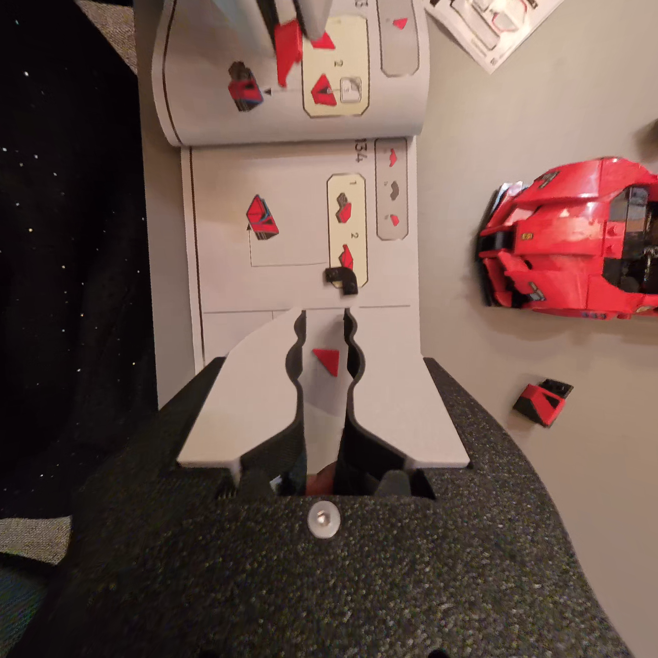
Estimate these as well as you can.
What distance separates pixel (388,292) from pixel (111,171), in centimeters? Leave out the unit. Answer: 16.8
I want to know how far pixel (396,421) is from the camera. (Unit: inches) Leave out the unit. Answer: 2.9
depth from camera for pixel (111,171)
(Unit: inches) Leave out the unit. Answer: 6.0
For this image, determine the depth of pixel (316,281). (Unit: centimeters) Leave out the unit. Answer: 15.2
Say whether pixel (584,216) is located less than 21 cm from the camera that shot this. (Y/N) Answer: Y.
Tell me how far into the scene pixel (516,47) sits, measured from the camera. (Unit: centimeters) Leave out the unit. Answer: 14.4
